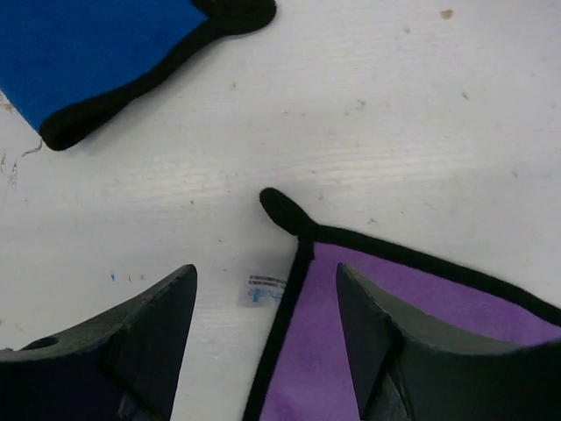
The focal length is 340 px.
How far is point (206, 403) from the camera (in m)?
0.207
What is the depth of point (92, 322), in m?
0.086
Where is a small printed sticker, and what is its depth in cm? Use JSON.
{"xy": [259, 291], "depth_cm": 20.3}
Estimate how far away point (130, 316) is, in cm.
8.9
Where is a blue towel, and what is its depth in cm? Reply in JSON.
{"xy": [79, 59], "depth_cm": 18.6}
